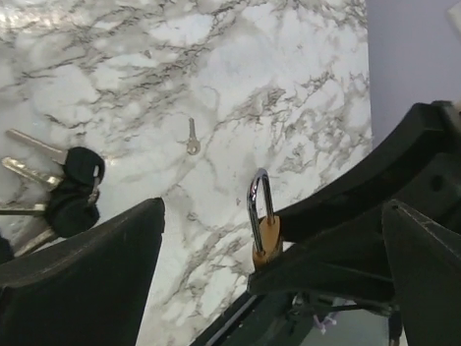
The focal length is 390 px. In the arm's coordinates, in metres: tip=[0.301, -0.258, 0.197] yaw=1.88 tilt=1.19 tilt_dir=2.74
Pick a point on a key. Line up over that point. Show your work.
Key: pixel (84, 165)
Going straight down, the gripper lands at: (37, 173)
Gap right in the image ≈ 0.024 m
Gap up in the image ≈ 0.003 m
Image right, in the arm's axes = (cos(yaw), sin(yaw)) = (cos(1.88), sin(1.88)) = (-0.304, 0.953)
Image up, in the arm's axes = (-sin(yaw), cos(yaw)) = (-0.953, -0.304)
Move = gap right · image right + gap up · image up = 0.024 · (-0.304, 0.953) + 0.003 · (-0.953, -0.304) = (-0.010, 0.022) m
Goal = tip + move = (0.301, -0.258) + (-0.010, 0.022) = (0.291, -0.236) m
Distance to move = √((-0.010)² + 0.022²) = 0.024 m
Lined up before the move (within 0.02 m)? 0.024 ≥ 0.02, so no
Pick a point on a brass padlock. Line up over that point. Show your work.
Brass padlock: pixel (267, 237)
Going straight down, the gripper lands at: (37, 173)
Gap right in the image ≈ 0.044 m
Gap up in the image ≈ -0.030 m
Image right, in the arm's axes = (cos(yaw), sin(yaw)) = (cos(1.88), sin(1.88)) = (-0.304, 0.953)
Image up, in the arm's axes = (-sin(yaw), cos(yaw)) = (-0.953, -0.304)
Move = gap right · image right + gap up · image up = 0.044 · (-0.304, 0.953) + (-0.030) · (-0.953, -0.304) = (0.015, 0.051) m
Goal = tip + move = (0.301, -0.258) + (0.015, 0.051) = (0.316, -0.207) m
Distance to move = √(0.015² + 0.051²) = 0.053 m
Lined up before the move (within 0.02 m)? 0.053 ≥ 0.02, so no
